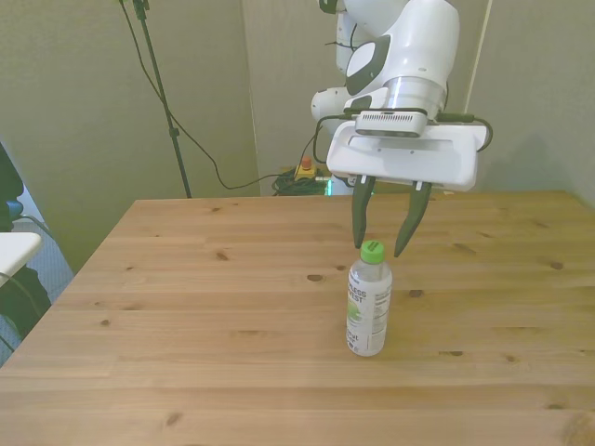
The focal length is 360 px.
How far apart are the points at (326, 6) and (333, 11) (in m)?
0.02
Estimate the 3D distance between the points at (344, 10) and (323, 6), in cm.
5.0
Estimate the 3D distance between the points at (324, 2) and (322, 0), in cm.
0.8
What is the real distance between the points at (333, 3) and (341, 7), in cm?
2.5
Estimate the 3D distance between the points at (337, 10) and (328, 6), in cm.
2.6
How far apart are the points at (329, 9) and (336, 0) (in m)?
0.03
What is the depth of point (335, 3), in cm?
81.0
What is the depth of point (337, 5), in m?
0.82
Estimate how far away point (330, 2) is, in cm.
81.0
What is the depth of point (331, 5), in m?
0.82
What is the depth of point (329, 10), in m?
0.84
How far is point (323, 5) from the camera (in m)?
0.83
